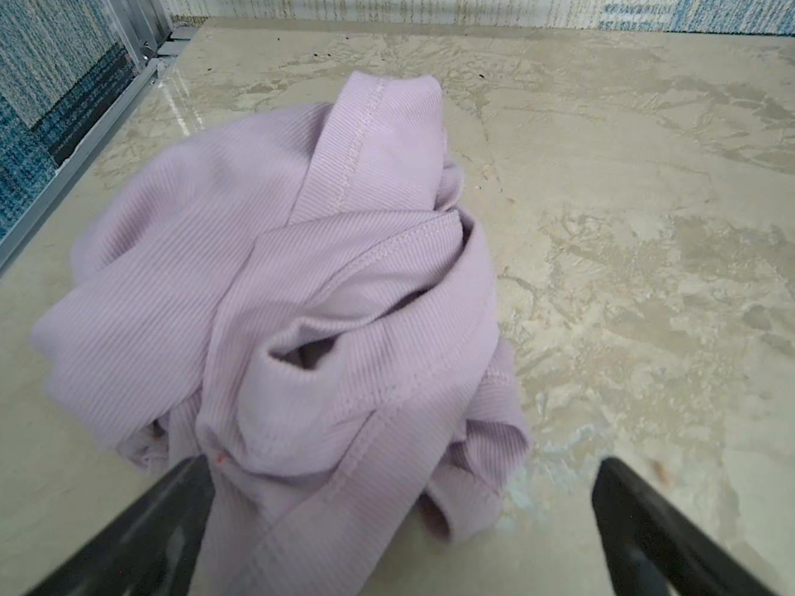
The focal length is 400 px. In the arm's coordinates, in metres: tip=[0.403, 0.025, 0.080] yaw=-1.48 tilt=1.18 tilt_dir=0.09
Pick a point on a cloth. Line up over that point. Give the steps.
Cloth: at (295, 277)
Where the gripper would land: (397, 506)
Error right in the image ≈ -0.035 m
Error up in the image ≈ 0.064 m
Image right, in the arm's axes = (cos(yaw), sin(yaw)) = (cos(-1.48), sin(-1.48)) = (0.091, -0.996)
Image up, in the arm's axes = (-sin(yaw), cos(yaw)) = (0.996, 0.091)
Move = error right * image right + error up * image up = -0.035 * (0.091, -0.996) + 0.064 * (0.996, 0.091) = (0.061, 0.041) m
Target = tip + move = (0.403, 0.025) + (0.061, 0.041) = (0.464, 0.066) m
Length of the move = sqrt(0.061^2 + 0.041^2) = 0.073 m
Lined up already (within 0.02 m)? 0.073 >= 0.02, so no
